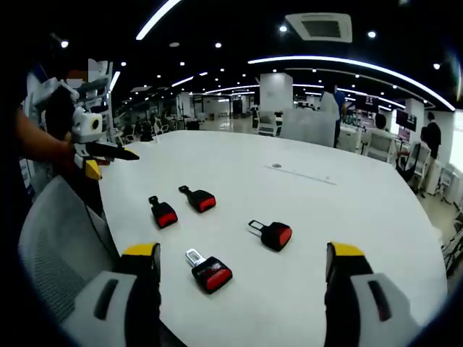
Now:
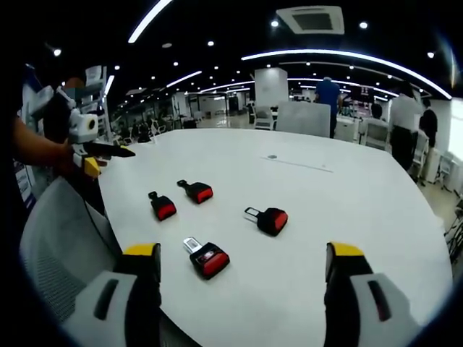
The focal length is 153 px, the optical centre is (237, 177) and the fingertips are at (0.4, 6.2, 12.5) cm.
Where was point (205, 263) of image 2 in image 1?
[207, 278]
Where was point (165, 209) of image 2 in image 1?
[166, 217]
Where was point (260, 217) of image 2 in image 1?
[264, 232]
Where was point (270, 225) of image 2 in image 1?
[274, 241]
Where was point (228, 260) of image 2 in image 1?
[231, 276]
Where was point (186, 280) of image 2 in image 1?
[187, 293]
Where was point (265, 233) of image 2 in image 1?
[268, 248]
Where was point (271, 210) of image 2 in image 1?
[276, 224]
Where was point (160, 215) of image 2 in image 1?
[160, 222]
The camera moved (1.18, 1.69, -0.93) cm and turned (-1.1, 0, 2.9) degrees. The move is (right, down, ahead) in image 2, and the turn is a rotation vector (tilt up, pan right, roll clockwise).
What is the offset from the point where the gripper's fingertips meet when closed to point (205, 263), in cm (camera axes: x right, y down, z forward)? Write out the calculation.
Match in image 1: (207, 278)
Lens distortion: too large to triangulate
Estimated depth ≈ 18.8 cm
Right of the camera ≈ -4.5 cm
Down from the camera ≈ 12.1 cm
From the fingertips = (right, down, depth) - fingertips = (-4.5, 12.1, 18.8) - (0.4, 6.2, 12.5) = (-4.9, 5.9, 6.3) cm
If I closed now, would that point be between the fingertips? no
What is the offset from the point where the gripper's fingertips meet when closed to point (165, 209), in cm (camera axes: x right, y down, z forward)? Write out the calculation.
Match in image 1: (166, 217)
Lens distortion: small
Corrected for the turn = (166, 217) rotated by (1.1, 0, -2.9) degrees = (168, 217)
Disparity in y = 217 - 209 = 8 px, too small to triangulate
Estimated depth ≈ 30.9 cm
Right of the camera ≈ -16.1 cm
Down from the camera ≈ 7.1 cm
From the fingertips = (right, down, depth) - fingertips = (-16.1, 7.1, 30.9) - (0.4, 6.2, 12.5) = (-16.5, 0.9, 18.4) cm
If I closed now, would that point be between the fingertips? no
